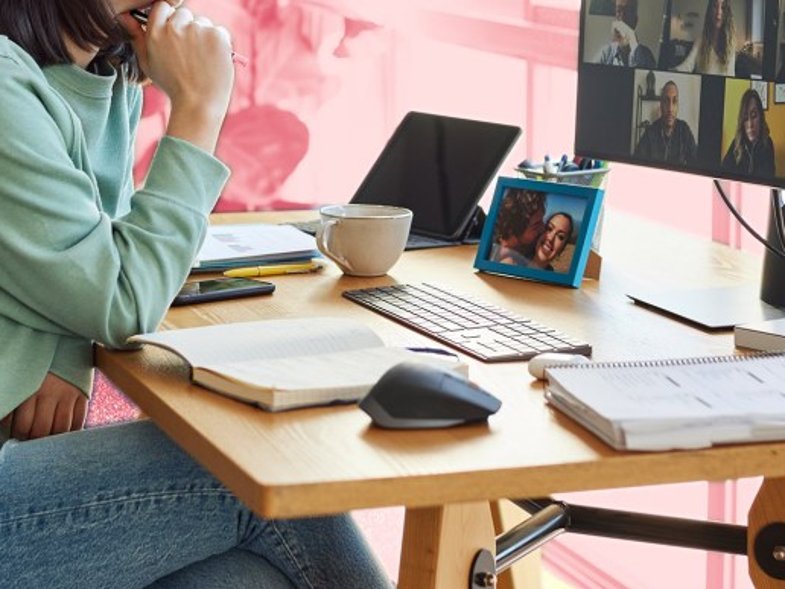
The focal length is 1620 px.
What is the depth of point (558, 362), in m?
1.374
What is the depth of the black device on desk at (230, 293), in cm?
177.1
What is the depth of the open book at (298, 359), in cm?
139.0
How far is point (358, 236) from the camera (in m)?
1.855
